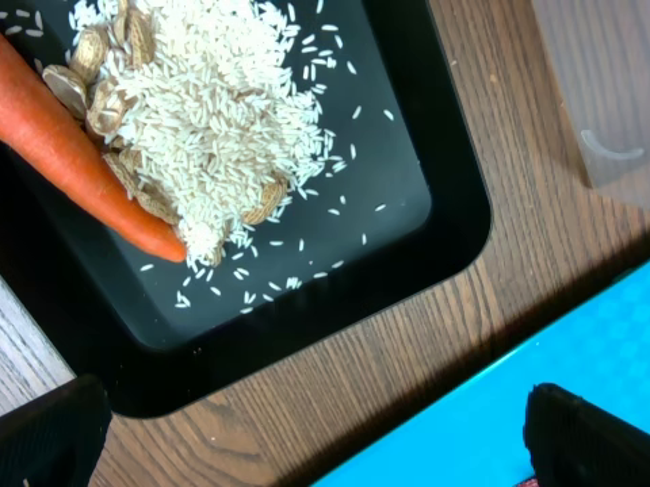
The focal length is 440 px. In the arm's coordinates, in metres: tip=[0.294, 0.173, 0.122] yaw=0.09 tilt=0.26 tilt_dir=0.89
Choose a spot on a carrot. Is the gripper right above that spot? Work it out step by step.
Carrot: at (33, 129)
Going straight down, the gripper lands at: (271, 244)
Error right in the picture ≈ -0.089 m
Error up in the picture ≈ 0.055 m
Picture right, in the arm's axes = (cos(yaw), sin(yaw)) = (cos(0.09), sin(0.09)) = (0.996, 0.090)
Picture up, in the arm's axes = (-sin(yaw), cos(yaw)) = (-0.090, 0.996)
Move = error right × picture right + error up × picture up = -0.089 × (0.996, 0.090) + 0.055 × (-0.090, 0.996) = (-0.094, 0.047) m
New position = tip + move = (0.294, 0.173) + (-0.094, 0.047) = (0.200, 0.220) m
Distance to move = √((-0.094)² + 0.047²) = 0.105 m
Lined up (within 0.02 m)? 0.105 ≥ 0.02, so no
